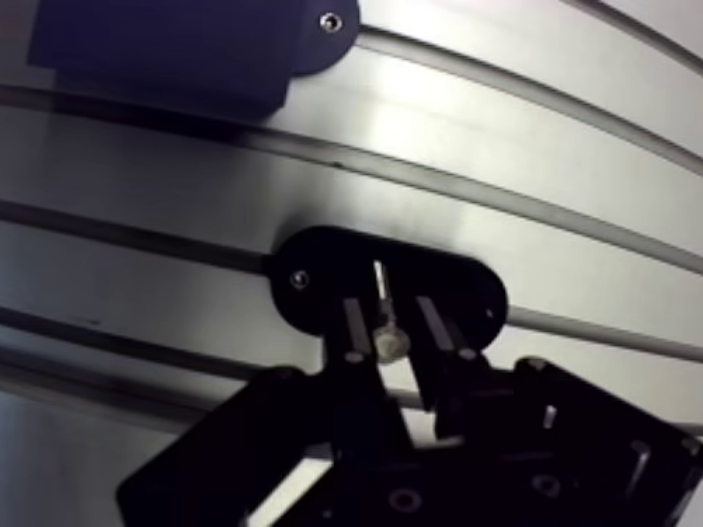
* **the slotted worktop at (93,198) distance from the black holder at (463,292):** 159mm
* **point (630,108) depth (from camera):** 224mm
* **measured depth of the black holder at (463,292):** 225mm
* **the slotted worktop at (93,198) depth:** 201mm
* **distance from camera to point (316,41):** 189mm
